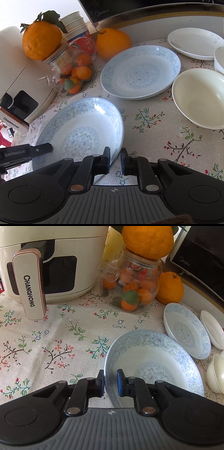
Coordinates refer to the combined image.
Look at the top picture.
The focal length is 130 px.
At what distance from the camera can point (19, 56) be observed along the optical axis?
0.864 feet

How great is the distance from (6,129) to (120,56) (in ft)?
4.094

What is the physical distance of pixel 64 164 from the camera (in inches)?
3.08

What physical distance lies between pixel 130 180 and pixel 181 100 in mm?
149

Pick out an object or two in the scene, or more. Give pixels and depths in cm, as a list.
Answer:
- white plate (196, 43): 27.8 cm

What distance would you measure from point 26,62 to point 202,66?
449mm

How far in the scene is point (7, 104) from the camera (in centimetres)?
28.2

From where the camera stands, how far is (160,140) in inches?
7.32

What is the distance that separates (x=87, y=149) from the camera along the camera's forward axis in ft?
0.574

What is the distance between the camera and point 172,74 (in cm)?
23.8

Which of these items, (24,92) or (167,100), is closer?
(167,100)

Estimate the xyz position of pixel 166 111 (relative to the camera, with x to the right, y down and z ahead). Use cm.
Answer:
(9.3, -0.1, 20.8)

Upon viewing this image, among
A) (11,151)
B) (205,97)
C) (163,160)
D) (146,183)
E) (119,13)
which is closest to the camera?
(146,183)

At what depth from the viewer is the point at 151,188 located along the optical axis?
0.053m

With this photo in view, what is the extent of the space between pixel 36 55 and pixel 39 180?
0.279 metres

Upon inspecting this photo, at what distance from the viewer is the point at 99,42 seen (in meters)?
0.319

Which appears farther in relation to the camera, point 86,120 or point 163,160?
point 86,120

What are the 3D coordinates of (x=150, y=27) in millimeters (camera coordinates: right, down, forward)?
(123, -278, 339)
